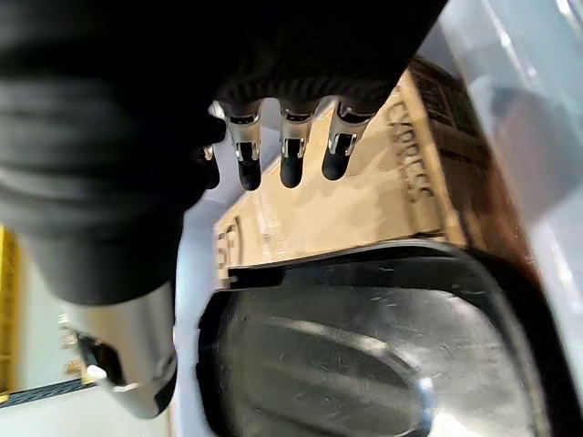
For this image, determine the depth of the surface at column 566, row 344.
I'd estimate 110mm.
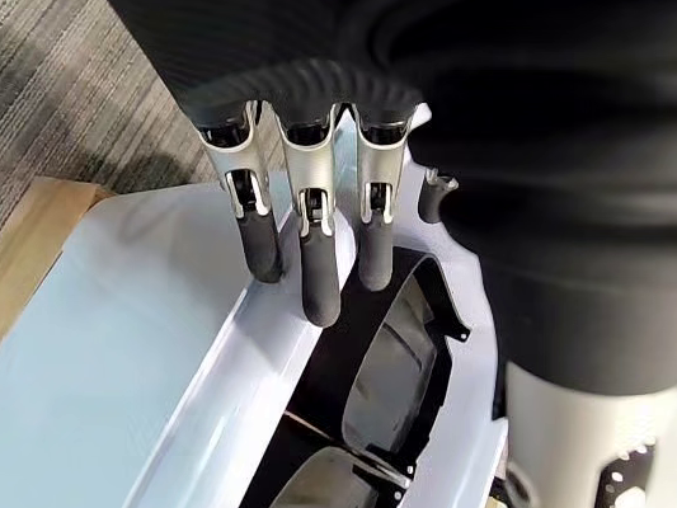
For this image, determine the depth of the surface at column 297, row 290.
I'd estimate 142mm.
